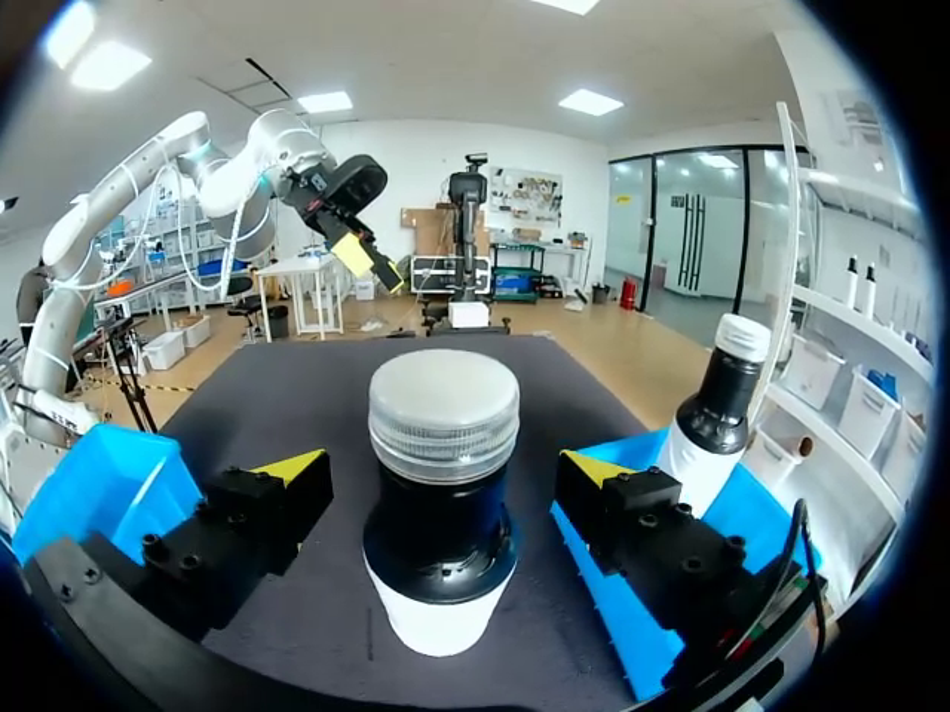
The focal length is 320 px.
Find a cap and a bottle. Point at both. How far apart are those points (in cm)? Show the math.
Cap: pixel (443, 407), depth ≈ 7.0 cm
Bottle: pixel (707, 441), depth ≈ 14.1 cm
Difference in the image plane ≈ 16.3 cm
Depth difference = 14.1 - 7.0 = 7.1 cm
Total distance = √(difference in the image plane² + depth difference²) = √(16.3² + 7.1²) = 17.8 cm
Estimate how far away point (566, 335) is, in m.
2.86
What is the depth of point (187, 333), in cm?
209.8
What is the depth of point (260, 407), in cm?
37.6
